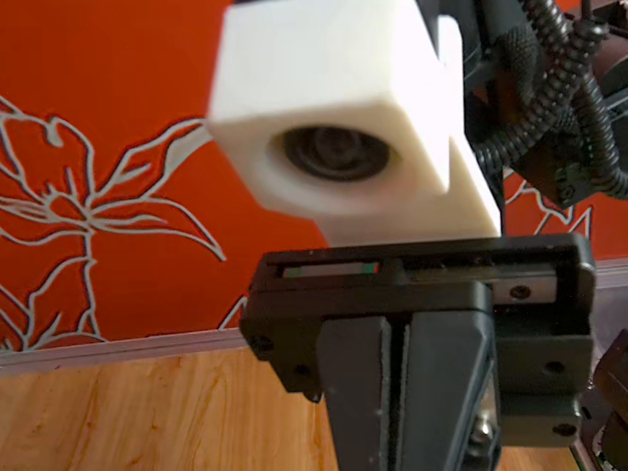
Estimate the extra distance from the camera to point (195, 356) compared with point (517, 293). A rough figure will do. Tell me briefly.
Roughly 48 cm farther from the camera.
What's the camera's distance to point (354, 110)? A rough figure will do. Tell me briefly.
Somewhere near 7 cm.
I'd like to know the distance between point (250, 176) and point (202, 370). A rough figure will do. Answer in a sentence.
It's about 55 cm.
